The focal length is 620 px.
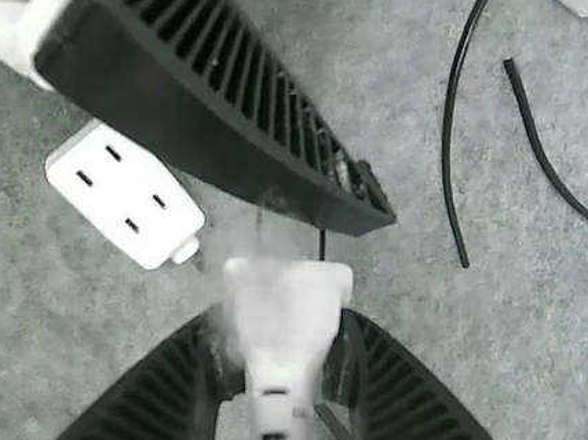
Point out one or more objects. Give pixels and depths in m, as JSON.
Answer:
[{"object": "white plug", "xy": [282, 297], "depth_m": 0.118}, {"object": "socket", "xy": [124, 193], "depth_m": 0.209}]

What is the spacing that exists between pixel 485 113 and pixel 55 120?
17.3 centimetres

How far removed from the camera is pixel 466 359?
0.291 meters

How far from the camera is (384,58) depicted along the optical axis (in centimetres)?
25.0

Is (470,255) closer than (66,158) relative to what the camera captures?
No

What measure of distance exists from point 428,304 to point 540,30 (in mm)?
131

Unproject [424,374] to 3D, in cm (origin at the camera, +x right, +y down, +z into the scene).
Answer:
(2.3, 2.7, 10.7)

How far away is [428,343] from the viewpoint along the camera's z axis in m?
0.282

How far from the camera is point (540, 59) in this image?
10.75 inches

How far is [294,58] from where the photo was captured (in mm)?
238

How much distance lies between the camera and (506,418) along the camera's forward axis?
306mm

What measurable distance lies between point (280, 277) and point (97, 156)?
109 mm

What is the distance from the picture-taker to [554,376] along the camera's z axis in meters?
0.311

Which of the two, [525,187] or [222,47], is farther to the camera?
[525,187]

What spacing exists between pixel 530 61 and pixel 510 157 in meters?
0.043

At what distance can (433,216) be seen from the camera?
271 millimetres

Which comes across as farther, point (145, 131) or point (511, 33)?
point (511, 33)

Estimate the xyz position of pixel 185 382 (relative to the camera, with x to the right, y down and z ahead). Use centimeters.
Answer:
(-1.8, 2.8, 10.7)
